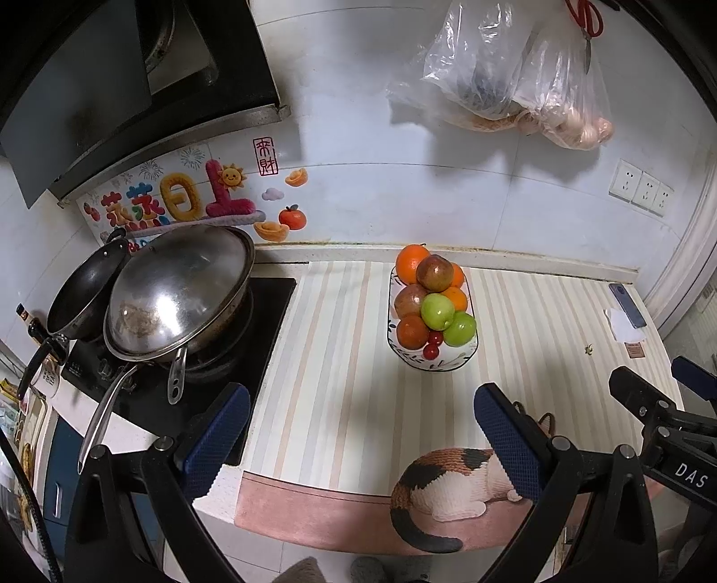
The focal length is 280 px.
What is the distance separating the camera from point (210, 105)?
0.29m

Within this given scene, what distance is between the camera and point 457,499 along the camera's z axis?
0.30 metres

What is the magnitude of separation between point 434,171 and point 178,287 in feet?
1.57

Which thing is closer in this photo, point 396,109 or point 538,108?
point 538,108

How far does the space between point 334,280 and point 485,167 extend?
1.281 ft

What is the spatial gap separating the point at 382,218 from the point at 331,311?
0.719 feet

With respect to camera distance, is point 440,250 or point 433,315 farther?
point 440,250

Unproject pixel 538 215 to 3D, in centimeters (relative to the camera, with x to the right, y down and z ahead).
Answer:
(38.1, -19.7, 48.4)

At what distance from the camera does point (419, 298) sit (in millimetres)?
463

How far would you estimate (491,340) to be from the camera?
47.2 cm

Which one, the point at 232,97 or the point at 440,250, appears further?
the point at 440,250

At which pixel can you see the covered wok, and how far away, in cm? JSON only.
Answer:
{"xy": [179, 295], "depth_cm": 33.8}

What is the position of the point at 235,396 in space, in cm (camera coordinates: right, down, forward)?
(-5.1, 3.6, 9.8)

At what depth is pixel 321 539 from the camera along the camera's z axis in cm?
27.3

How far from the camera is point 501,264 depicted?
58.7 cm

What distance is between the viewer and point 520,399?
0.39 meters

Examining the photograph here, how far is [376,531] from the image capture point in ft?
0.92

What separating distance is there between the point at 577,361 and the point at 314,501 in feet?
1.76
